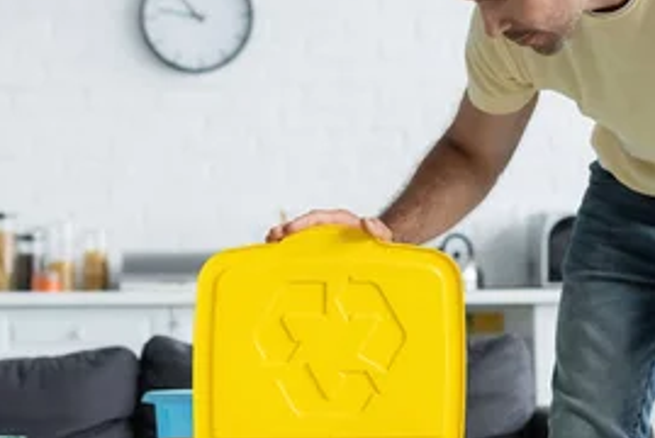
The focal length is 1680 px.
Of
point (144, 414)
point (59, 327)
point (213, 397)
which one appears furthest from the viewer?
point (59, 327)

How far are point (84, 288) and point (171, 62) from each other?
0.84 meters

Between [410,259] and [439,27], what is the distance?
3.69 meters

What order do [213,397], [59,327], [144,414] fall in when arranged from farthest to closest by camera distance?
1. [59,327]
2. [144,414]
3. [213,397]

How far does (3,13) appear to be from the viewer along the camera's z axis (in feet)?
19.0

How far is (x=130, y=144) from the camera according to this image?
5806mm

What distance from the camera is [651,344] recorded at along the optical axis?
2.38 m

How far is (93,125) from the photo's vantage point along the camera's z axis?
580cm

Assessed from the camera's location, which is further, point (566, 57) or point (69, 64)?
point (69, 64)

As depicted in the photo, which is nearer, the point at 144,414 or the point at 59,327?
the point at 144,414

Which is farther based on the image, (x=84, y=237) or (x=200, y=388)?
(x=84, y=237)

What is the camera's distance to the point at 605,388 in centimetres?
236

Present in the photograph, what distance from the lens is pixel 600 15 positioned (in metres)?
2.20

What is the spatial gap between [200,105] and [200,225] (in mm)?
414

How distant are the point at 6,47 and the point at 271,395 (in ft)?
12.5

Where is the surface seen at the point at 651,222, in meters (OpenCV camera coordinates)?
(0.45, 0.00, 2.34)

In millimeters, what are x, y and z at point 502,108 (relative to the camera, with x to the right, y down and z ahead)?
(257, -163, 2474)

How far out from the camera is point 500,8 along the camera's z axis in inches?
85.1

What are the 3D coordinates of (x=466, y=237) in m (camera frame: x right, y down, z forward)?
(0.47, 0.06, 5.79)

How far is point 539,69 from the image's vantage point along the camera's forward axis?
2351 mm

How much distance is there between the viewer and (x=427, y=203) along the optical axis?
2488mm

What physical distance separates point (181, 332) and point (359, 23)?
1.30m

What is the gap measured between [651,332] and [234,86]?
3.58m
